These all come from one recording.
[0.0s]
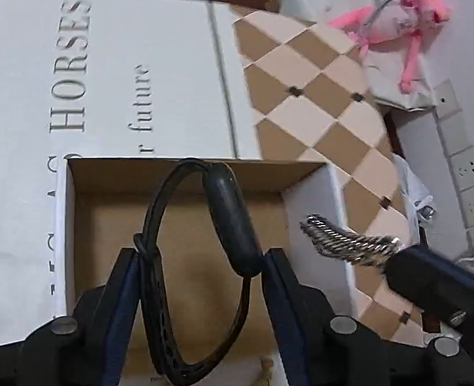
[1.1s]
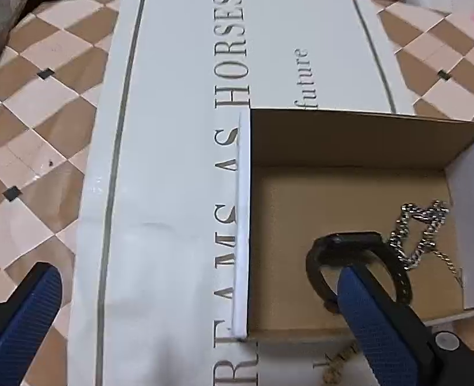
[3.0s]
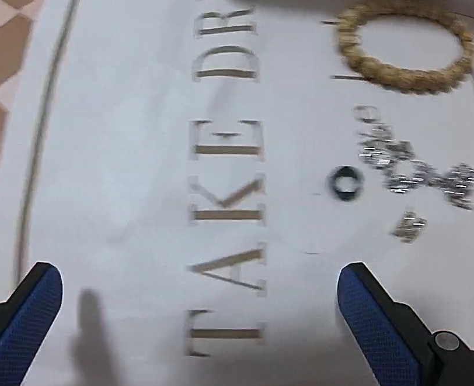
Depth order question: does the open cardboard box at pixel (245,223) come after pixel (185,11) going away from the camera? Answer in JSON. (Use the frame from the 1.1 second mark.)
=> {"estimate": false}
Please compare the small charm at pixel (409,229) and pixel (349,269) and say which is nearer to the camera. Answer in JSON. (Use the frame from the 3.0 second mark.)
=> {"estimate": "pixel (349,269)"}
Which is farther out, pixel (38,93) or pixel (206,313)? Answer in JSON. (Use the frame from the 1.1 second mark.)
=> {"estimate": "pixel (38,93)"}
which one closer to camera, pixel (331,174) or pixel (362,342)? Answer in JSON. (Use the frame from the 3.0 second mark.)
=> {"estimate": "pixel (362,342)"}
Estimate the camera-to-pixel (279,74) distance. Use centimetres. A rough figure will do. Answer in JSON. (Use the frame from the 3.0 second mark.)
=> {"estimate_cm": 16}
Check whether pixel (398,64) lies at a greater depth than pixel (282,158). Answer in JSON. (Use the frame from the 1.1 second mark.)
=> {"estimate": true}
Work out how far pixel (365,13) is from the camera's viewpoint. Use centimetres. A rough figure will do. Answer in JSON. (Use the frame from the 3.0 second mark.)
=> {"estimate_cm": 16}
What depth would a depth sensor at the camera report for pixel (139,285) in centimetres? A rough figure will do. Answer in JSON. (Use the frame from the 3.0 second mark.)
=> {"estimate_cm": 13}
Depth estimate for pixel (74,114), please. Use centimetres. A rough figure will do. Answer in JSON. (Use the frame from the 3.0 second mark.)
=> {"estimate_cm": 15}
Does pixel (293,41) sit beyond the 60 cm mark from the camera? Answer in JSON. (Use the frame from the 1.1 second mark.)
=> {"estimate": false}
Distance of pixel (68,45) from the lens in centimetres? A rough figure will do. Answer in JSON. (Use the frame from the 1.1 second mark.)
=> {"estimate_cm": 30}
